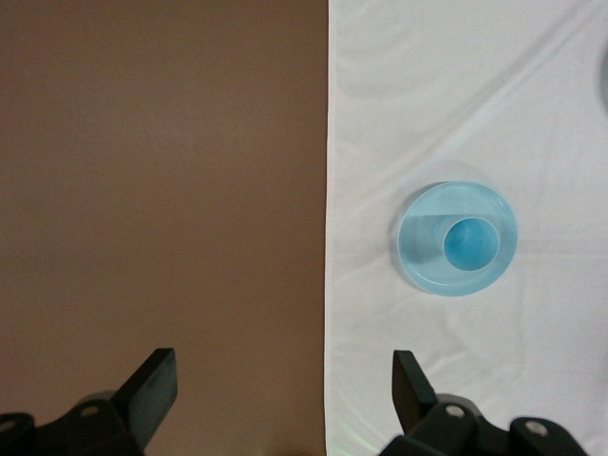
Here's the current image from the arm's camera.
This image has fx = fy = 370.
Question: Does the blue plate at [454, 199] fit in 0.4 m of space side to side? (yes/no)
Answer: yes

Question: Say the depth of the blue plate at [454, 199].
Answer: I'd say 566 mm.

